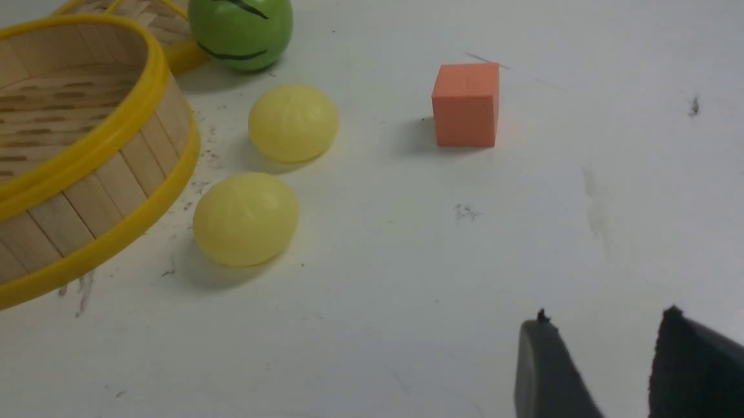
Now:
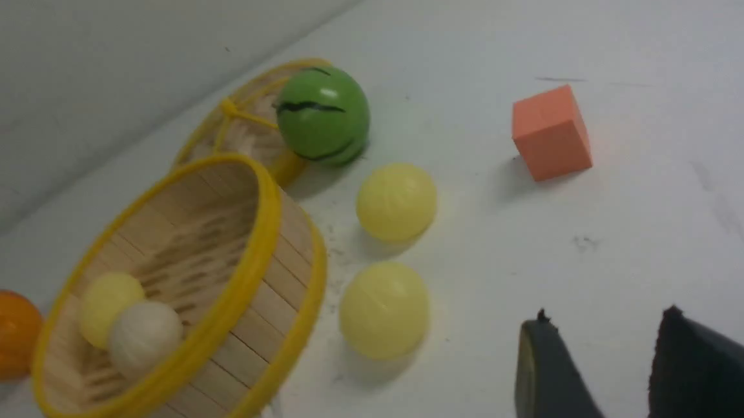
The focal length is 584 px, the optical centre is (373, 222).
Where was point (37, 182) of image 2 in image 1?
out of view
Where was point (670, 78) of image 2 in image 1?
[585, 93]
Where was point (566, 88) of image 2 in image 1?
[495, 65]
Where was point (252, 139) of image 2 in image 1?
[151, 17]
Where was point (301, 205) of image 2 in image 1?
[187, 98]
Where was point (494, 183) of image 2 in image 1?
[396, 136]
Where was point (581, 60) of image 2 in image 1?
[511, 53]
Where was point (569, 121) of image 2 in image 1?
[490, 97]
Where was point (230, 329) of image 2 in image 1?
[63, 187]
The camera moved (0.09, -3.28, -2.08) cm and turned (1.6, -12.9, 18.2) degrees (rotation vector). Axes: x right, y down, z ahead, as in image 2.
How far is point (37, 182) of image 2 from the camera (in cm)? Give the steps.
In image 1: out of view, so can't triangulate
Estimated depth ≈ 86.6 cm
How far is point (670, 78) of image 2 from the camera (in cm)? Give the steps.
In image 1: (585, 93)
Lens distortion: small
With the camera's turn undone = (585, 93) rotated by (-1.6, 12.9, -18.2) degrees = (689, 9)
Disparity in y = 9 - 78 = -69 px
Pixels from centre = 9 - 222 = -213 px
Depth = (focal length · move down - pixels from centre · move ahead) / disparity = (584 · (-3.28) - (-213) · (-2.08)) / (-69) = (-1915.52 - 443.04) / (-69) = -2358.56 / (-69) = 34.2 cm
